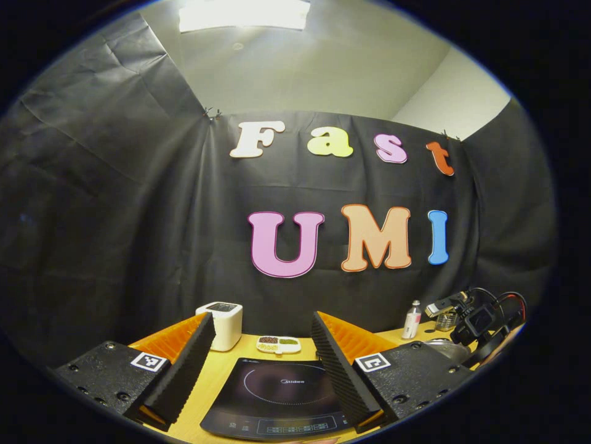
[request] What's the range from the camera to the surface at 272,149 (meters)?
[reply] 0.968 m.
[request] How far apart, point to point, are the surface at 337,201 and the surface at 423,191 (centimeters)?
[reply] 52.9 cm.
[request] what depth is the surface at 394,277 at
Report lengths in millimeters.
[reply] 790 mm.
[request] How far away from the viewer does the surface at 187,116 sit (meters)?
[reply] 0.763 m.
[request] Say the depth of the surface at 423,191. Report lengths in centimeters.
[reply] 90.2 cm.
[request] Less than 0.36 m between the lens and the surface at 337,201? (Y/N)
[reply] N.
